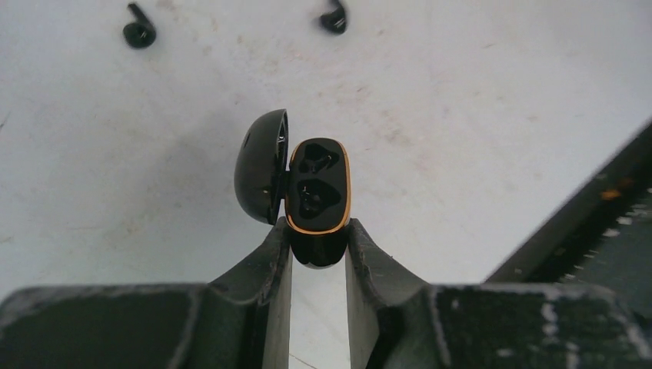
The camera is separated from pixel (260, 23) by 0.215 meters.
Seen from the camera, pixel (235, 145) lies at a depth of 0.205 meters.
Pixel (371, 221) sits 0.208 meters from the camera.
Pixel (101, 169) is at a depth of 0.196 meters.
Pixel (483, 227) appears at a camera distance of 0.214 meters.
